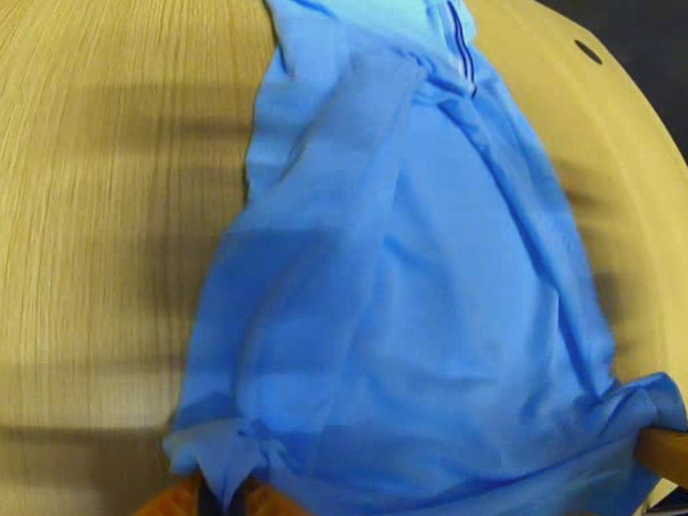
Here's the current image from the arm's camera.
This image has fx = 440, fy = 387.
- What depth does the camera see the wrinkled light-blue polo shirt at (396, 297) at?
- Approximately 8.1 inches.
- distance from camera to the point at (329, 83)?
- Approximately 9.7 inches.
- Is the point at (71, 243) further back in the scene than the point at (440, 341)?
- No.
- Does the point at (193, 215) fall at a range of less than 10 inches from the camera?
- Yes.
- Does the point at (437, 429) fall at a range of less than 5 inches from the camera?
- No.
- Could you check if the point at (416, 338) is closer to the camera than 20 inches?
- Yes.
- Measure the straight-line distance from the wrinkled light-blue polo shirt at (396, 297) to the point at (440, 341).
- Approximately 1.3 inches.
